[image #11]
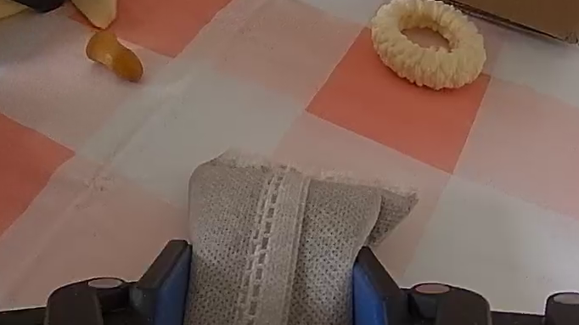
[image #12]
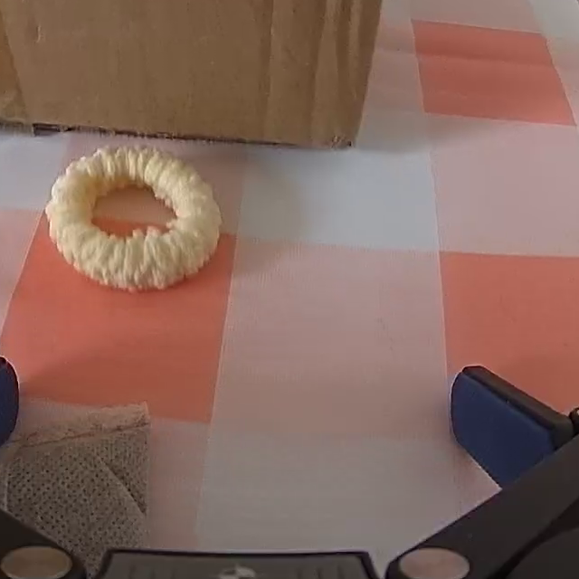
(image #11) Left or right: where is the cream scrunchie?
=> Right
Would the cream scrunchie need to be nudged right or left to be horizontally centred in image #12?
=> Right
